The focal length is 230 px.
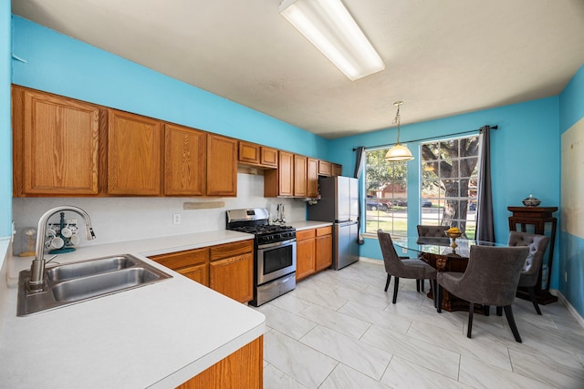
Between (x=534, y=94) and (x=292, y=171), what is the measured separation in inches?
136

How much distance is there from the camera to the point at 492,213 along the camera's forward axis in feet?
11.5

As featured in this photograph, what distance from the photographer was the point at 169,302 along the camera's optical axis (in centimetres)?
101

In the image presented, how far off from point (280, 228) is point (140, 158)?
1908mm

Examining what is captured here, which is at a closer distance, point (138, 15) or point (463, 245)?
point (138, 15)

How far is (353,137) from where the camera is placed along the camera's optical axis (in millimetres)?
5086

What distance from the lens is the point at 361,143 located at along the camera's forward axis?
4.96 metres

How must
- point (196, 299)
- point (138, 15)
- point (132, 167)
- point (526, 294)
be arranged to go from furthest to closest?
point (526, 294), point (132, 167), point (138, 15), point (196, 299)

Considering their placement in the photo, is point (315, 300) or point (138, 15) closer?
point (138, 15)

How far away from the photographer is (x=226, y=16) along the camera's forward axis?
6.04 ft

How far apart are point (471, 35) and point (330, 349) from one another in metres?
2.99

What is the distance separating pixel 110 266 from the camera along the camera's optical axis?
1750 millimetres

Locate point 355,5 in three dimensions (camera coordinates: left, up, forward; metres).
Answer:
(-0.46, 1.38, 1.70)

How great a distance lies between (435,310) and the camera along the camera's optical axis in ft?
9.06

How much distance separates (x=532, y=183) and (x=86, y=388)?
15.8ft

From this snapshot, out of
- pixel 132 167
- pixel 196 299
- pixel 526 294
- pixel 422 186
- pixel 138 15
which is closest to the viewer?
pixel 196 299

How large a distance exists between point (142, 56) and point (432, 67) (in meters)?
2.99

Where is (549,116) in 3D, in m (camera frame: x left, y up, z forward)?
(-3.54, 1.08, 3.21)

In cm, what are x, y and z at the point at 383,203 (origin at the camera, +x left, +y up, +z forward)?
(-187, -19, 476)

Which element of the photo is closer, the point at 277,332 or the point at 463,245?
the point at 277,332

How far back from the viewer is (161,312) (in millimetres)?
928

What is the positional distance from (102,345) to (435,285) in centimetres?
322

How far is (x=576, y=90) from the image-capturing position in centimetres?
259
